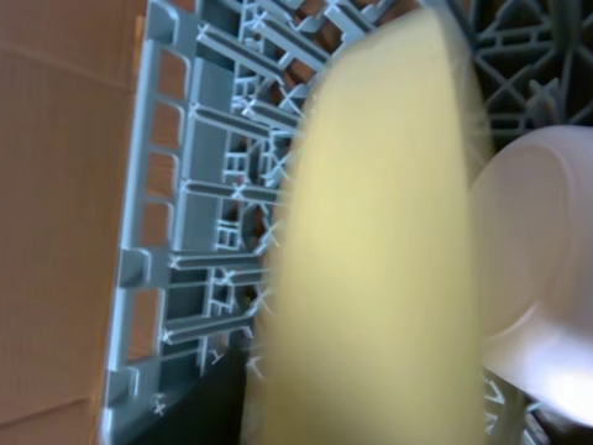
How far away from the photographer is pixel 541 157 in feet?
0.465

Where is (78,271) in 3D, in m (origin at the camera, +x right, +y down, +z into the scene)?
(-0.252, 0.057, 0.470)

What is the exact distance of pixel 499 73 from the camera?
23.4 cm

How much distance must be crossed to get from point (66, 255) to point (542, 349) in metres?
0.475

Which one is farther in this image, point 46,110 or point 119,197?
point 119,197

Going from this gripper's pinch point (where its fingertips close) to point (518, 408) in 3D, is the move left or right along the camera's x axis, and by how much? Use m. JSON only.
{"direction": "right", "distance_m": 0.122}

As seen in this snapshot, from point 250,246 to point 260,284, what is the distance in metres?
0.035

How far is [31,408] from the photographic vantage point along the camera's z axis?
1.488ft

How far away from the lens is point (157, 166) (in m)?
0.323

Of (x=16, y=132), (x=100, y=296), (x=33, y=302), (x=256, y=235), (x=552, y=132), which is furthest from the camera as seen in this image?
(x=100, y=296)

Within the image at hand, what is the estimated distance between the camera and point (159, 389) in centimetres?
34.6

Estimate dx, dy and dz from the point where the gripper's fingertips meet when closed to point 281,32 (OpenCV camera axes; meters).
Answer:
(-0.012, -0.157, 0.164)

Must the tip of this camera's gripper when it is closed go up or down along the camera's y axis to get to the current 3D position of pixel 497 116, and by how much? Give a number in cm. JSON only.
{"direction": "up", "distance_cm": 9.6}

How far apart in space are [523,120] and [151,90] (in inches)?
10.15

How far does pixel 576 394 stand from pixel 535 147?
0.088 meters

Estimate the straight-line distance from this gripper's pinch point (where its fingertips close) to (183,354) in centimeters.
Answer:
29.9

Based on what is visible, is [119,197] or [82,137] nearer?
[82,137]

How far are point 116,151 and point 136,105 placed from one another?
202mm

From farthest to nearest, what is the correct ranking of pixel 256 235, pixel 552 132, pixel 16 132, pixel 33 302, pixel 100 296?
pixel 100 296
pixel 33 302
pixel 16 132
pixel 256 235
pixel 552 132

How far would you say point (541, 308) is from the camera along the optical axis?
0.125m

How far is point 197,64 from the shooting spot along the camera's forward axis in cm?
33.5

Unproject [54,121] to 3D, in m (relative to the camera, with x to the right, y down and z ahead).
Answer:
(-0.255, -0.107, 0.430)

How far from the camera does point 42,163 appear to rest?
426 millimetres

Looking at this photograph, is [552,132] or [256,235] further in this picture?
[256,235]

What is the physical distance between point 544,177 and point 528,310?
0.047m

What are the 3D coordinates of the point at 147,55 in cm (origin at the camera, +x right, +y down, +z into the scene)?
(-11.2, -12.6, 30.5)

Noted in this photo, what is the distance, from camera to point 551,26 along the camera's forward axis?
216mm
